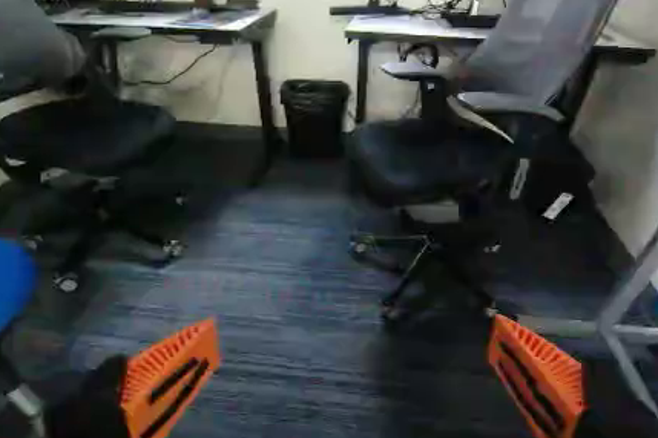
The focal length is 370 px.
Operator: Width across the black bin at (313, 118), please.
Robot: 0.32m
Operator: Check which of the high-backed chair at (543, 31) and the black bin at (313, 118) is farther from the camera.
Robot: the black bin
